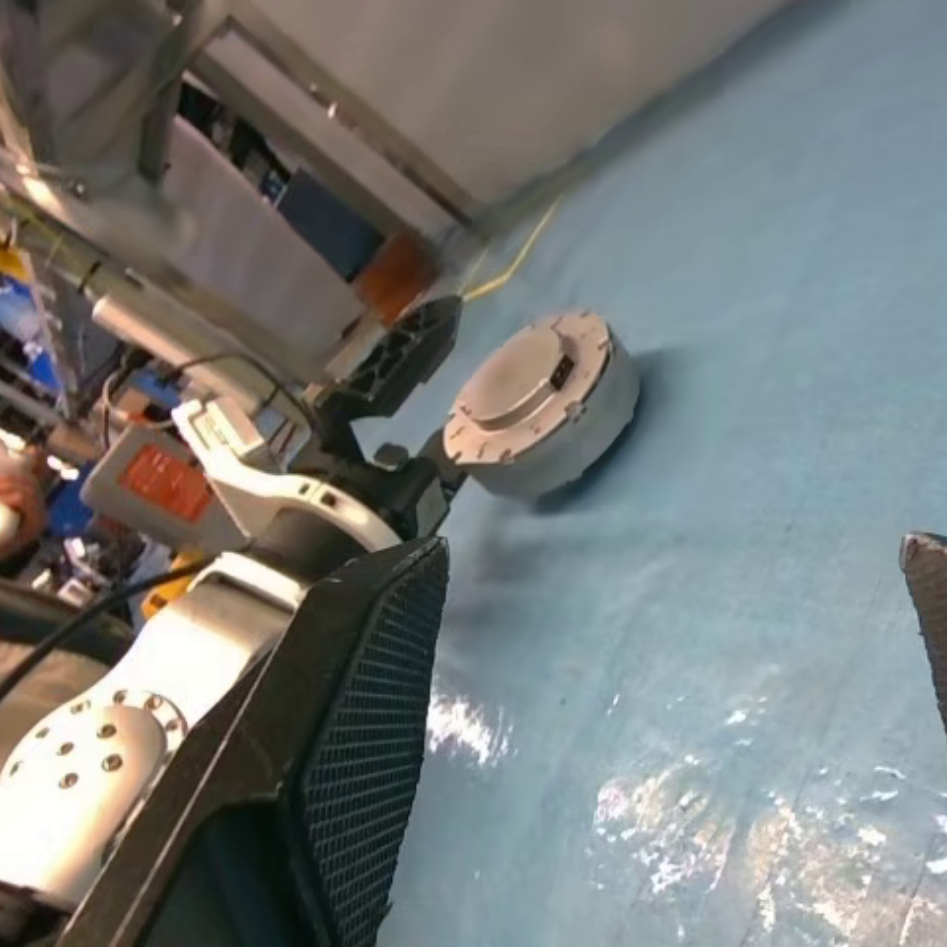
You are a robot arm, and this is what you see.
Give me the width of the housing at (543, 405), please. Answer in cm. roughly 9.1 centimeters
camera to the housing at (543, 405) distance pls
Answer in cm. roughly 34.7 centimeters
